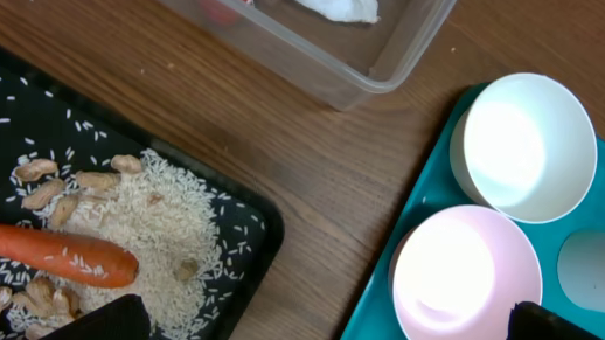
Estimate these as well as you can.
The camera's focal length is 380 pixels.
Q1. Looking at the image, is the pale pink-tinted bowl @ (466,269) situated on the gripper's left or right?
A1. Right

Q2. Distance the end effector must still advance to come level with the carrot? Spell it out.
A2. Thirteen centimetres

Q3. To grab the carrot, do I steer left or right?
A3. Left

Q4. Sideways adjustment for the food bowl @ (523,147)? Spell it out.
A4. Right eighteen centimetres

